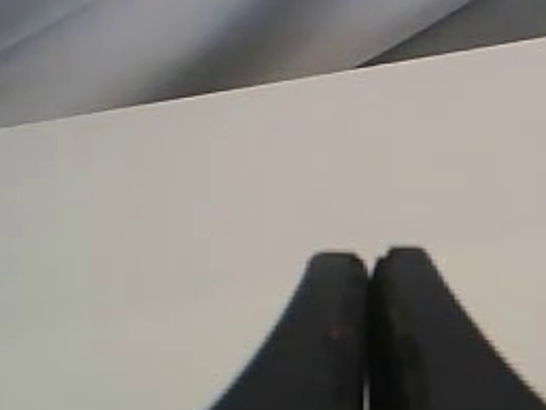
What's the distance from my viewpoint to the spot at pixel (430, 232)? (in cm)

51.8 cm

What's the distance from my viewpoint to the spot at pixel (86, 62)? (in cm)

101.5 cm

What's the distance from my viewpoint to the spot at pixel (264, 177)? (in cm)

61.1 cm

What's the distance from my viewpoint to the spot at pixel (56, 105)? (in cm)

104.1 cm

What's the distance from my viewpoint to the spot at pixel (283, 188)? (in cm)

59.3 cm

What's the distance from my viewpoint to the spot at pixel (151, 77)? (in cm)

101.3 cm

